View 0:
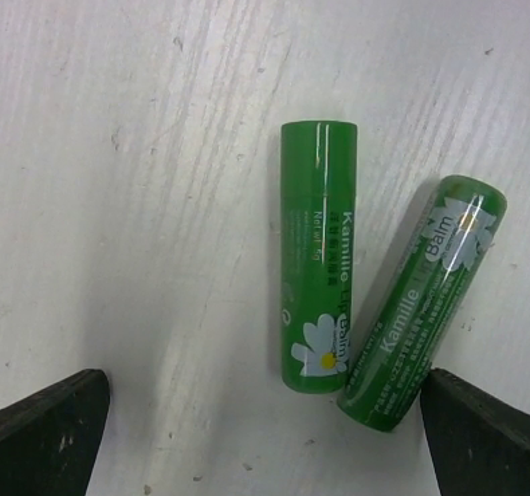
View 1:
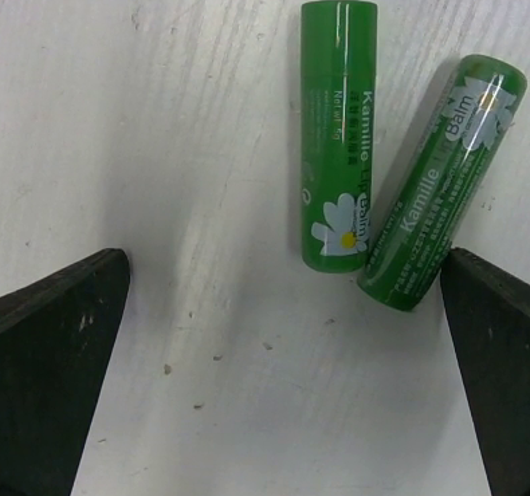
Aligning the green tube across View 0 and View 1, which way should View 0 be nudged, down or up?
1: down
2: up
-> 2: up
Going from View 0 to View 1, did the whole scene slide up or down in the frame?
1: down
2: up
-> 2: up
